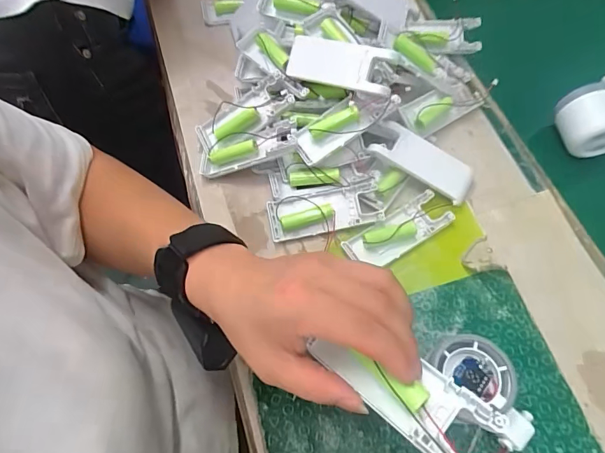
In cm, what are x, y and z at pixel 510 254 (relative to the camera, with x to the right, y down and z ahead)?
(19.2, 2.6, 38.1)

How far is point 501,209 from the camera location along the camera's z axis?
0.399 m

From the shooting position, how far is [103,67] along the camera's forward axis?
0.455 meters

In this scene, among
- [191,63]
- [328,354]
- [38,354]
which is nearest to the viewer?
[38,354]

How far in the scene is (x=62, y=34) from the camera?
0.420 meters

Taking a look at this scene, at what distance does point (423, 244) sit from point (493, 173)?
113 millimetres

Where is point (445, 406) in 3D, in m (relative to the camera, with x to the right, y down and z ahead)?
(0.075, 0.095, 0.217)

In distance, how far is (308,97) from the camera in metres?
0.405

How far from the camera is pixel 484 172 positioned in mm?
421

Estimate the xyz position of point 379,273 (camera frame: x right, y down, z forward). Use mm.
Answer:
(43, 27, 233)

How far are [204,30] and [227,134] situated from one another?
0.209 metres

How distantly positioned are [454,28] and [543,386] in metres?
0.397

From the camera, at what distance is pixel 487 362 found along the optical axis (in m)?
0.294

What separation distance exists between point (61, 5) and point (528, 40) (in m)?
0.661

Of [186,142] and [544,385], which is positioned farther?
[186,142]

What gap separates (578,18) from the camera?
2.048ft

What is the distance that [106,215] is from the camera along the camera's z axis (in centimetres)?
31.0

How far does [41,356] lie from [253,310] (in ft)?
0.334

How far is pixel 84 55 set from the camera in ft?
1.435

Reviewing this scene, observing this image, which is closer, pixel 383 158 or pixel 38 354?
pixel 38 354

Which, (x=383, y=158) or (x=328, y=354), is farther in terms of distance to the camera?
(x=383, y=158)

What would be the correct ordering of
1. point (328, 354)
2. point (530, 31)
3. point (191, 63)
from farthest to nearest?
point (530, 31) > point (191, 63) > point (328, 354)

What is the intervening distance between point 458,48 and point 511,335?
0.334m
